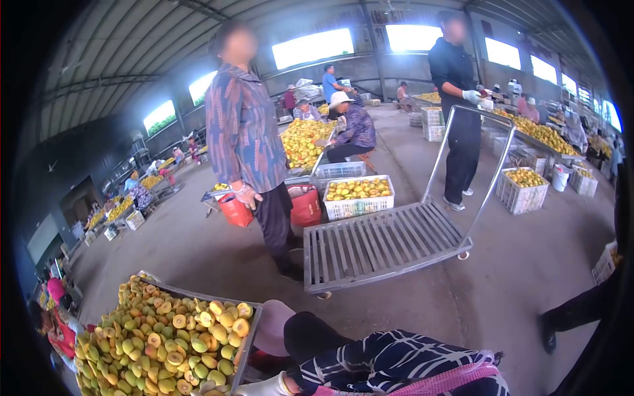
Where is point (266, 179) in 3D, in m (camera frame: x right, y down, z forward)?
(-0.251, -0.138, 0.891)

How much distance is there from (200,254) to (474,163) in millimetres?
2758

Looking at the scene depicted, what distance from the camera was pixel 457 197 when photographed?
160.3 centimetres

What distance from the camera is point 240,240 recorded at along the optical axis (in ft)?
6.14

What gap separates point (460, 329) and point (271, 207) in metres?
1.23

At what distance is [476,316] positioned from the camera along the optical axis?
2.615 feet

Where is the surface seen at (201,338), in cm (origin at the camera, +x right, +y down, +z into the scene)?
(-44.6, 47.7, 54.2)

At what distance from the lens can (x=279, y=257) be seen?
46.52 inches

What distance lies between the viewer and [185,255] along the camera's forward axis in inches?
69.60

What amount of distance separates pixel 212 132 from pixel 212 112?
0.256ft

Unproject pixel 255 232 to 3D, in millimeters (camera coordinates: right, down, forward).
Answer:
(-657, 226, 1934)

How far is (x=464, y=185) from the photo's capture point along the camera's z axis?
61.07 inches

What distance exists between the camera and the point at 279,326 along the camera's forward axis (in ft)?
2.36

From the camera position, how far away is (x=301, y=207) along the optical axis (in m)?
1.76

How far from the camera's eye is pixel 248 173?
2.683 ft

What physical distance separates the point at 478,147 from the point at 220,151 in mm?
1921

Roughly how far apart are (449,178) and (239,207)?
6.832 feet
